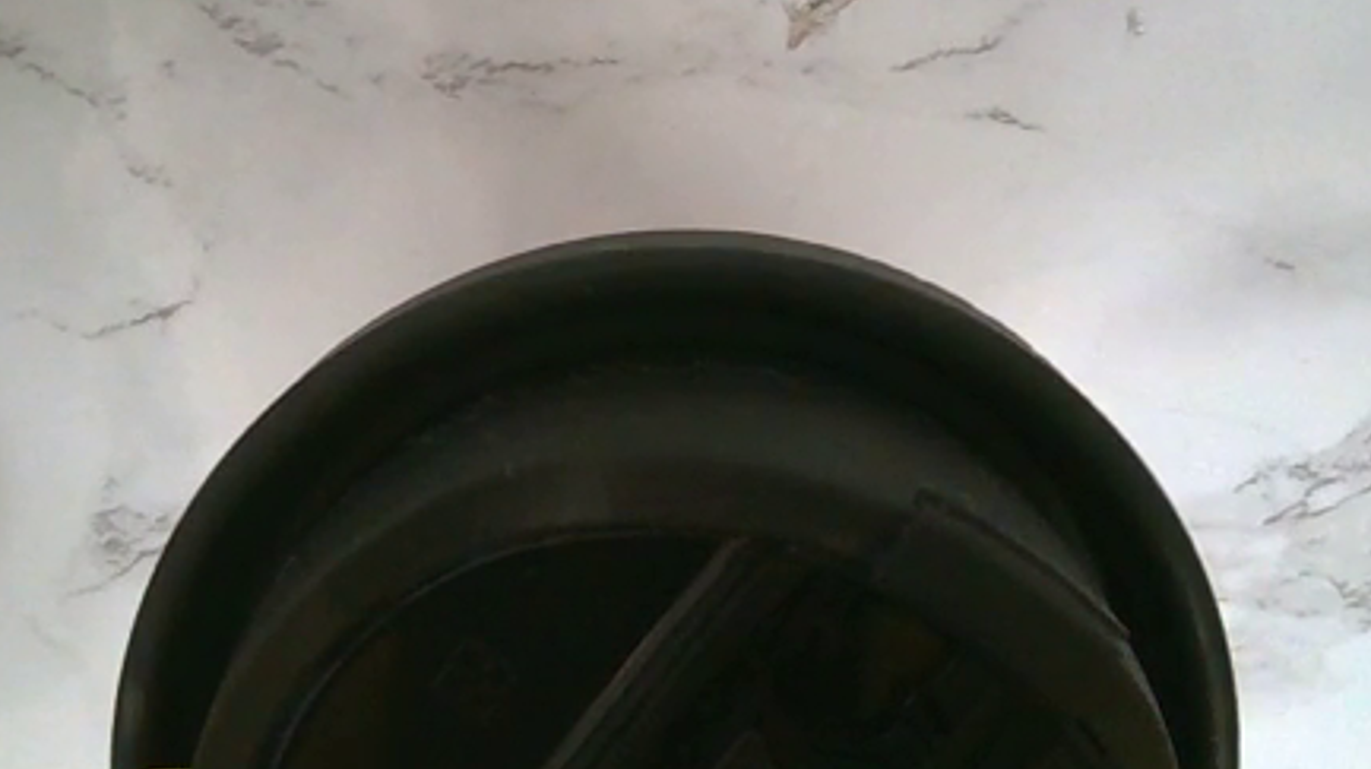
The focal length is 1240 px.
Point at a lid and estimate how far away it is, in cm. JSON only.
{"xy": [685, 672], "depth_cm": 8.2}
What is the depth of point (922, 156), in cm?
19.7
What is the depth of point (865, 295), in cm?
9.3
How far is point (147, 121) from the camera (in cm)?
19.7
